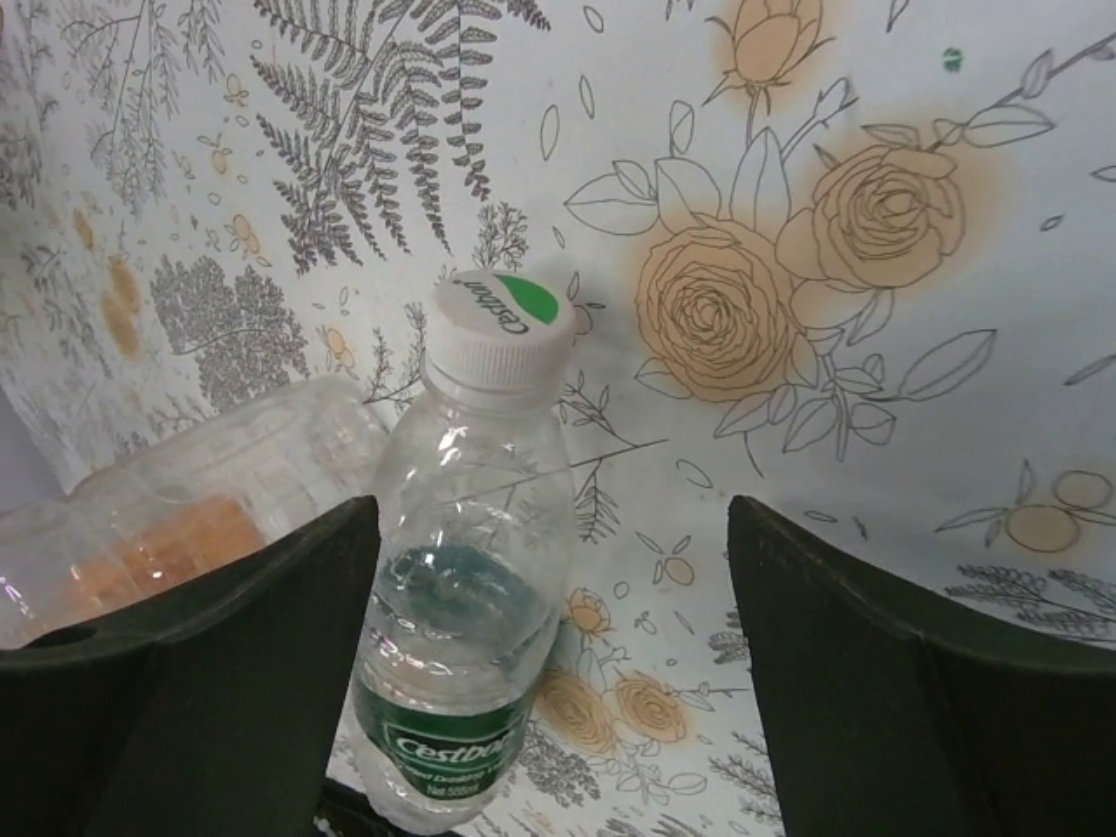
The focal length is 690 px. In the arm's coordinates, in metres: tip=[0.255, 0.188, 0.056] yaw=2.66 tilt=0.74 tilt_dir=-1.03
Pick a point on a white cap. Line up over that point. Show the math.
White cap: at (501, 330)
Spot straight below the gripper: (655, 436)
Offset right in the picture ≈ -0.018 m
Offset up in the picture ≈ 0.037 m
Picture right, in the arm's axes = (cos(yaw), sin(yaw)) = (cos(2.66), sin(2.66)) = (-0.886, 0.463)
Picture up, in the arm's axes = (-sin(yaw), cos(yaw)) = (-0.463, -0.886)
Move = offset right × picture right + offset up × picture up = -0.018 × (-0.886, 0.463) + 0.037 × (-0.463, -0.886) = (-0.001, -0.041) m
Goal = tip + move = (0.255, 0.188) + (-0.001, -0.041) = (0.254, 0.147) m
Length of the move = √((-0.001)² + (-0.041)²) = 0.041 m
Lined up to begin with (within 0.02 m)? 0.041 ≥ 0.02, so no
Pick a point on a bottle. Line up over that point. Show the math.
Bottle: at (475, 480)
Spot straight below the gripper: (655, 436)
Offset right in the picture ≈ -0.029 m
Offset up in the picture ≈ -0.006 m
Picture right, in the arm's axes = (cos(yaw), sin(yaw)) = (cos(2.66), sin(2.66)) = (-0.886, 0.463)
Picture up, in the arm's axes = (-sin(yaw), cos(yaw)) = (-0.463, -0.886)
Move = offset right × picture right + offset up × picture up = -0.029 × (-0.886, 0.463) + (-0.006) × (-0.463, -0.886) = (0.028, -0.008) m
Goal = tip + move = (0.255, 0.188) + (0.028, -0.008) = (0.283, 0.180) m
Length of the move = √(0.028² + (-0.008)²) = 0.029 m
Lined up to begin with (within 0.02 m)? 0.029 ≥ 0.02, so no
